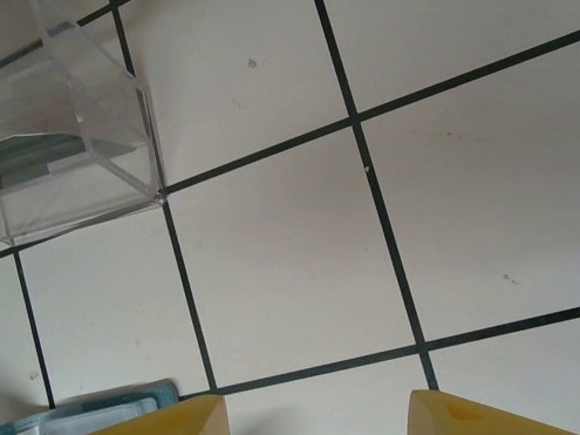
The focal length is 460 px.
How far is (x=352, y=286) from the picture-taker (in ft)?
0.647

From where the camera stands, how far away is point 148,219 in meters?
0.232

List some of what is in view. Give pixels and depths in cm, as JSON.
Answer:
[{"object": "dark grey flat card", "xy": [38, 155], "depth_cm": 23.1}]

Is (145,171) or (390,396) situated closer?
(390,396)

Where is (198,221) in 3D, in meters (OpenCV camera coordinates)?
(-0.043, 0.002, 0.223)

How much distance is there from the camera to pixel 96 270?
24.1cm

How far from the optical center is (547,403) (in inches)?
6.69

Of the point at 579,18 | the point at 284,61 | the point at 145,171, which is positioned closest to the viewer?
the point at 579,18

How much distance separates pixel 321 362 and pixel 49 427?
147 mm

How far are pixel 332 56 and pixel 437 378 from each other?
14.3 centimetres

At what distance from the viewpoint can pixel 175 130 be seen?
22.9 centimetres

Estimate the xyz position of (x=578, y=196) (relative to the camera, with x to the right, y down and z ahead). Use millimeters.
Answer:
(109, -8, 170)

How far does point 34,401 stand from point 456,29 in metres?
0.280

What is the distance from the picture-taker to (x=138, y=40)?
0.782 feet

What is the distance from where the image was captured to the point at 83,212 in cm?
24.5

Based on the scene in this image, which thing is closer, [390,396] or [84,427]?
[390,396]

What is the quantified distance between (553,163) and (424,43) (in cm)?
7.0

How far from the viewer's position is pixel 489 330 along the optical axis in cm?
17.8
